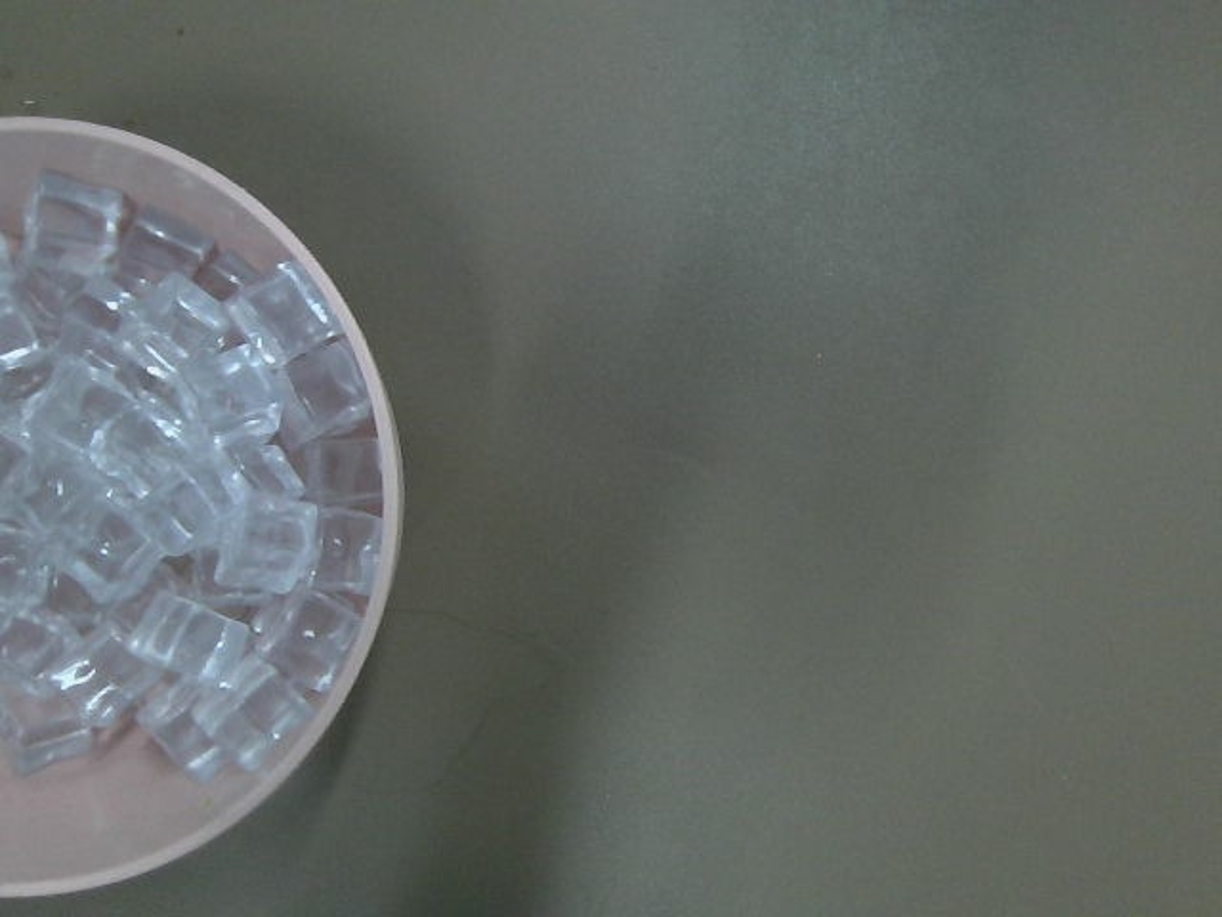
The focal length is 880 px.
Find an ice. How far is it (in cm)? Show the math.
Pixel: (281, 314)
Edge pixels: (260, 279), (305, 350)
Size in pixels = sqrt((305 - 260)^2 + (350 - 279)^2) = 84 px
Physical size ≈ 2.2 cm
Distance from the camera = focal length * physical size / size in pixels = 880 * 2.2 / 84 = 23.0 cm
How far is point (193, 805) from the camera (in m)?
0.248
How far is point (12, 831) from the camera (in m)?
0.248
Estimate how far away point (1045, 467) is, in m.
0.314
